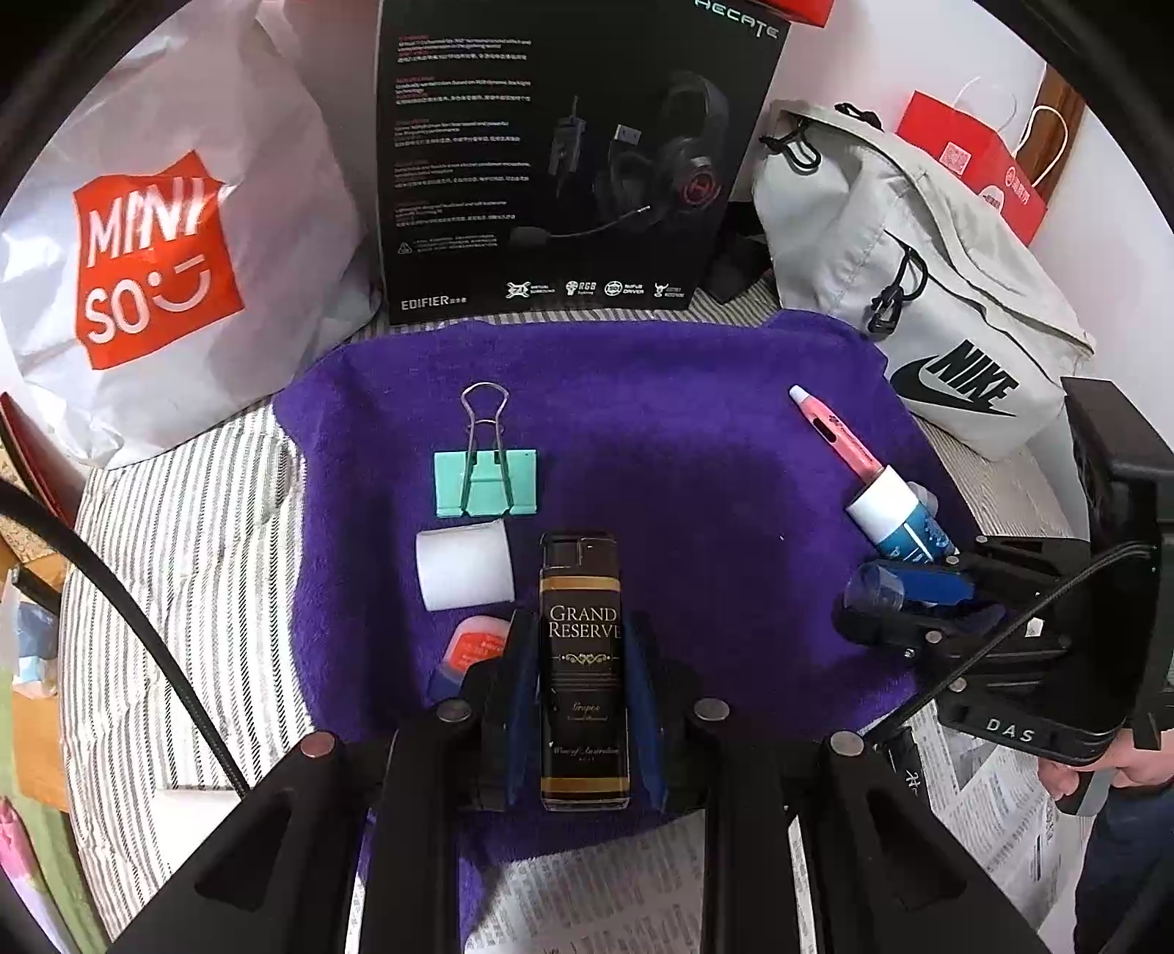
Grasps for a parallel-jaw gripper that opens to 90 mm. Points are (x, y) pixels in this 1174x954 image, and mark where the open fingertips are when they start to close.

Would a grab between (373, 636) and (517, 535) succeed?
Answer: No

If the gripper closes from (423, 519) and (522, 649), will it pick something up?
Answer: Yes

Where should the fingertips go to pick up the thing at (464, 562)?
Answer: [[399, 591], [537, 570]]

